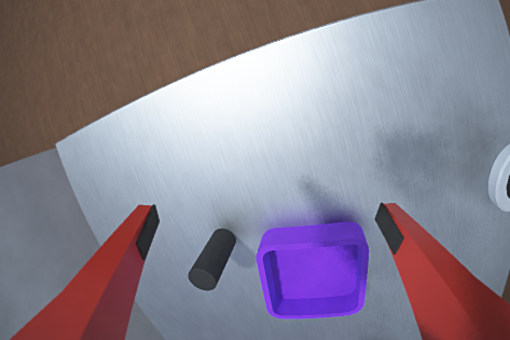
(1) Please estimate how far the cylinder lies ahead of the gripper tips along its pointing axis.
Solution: Roughly 88 mm.
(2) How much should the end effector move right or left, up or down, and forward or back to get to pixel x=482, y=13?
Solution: Right by 256 mm / up by 123 mm / forward by 145 mm.
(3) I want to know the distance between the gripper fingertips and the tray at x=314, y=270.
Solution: Roughly 239 mm.
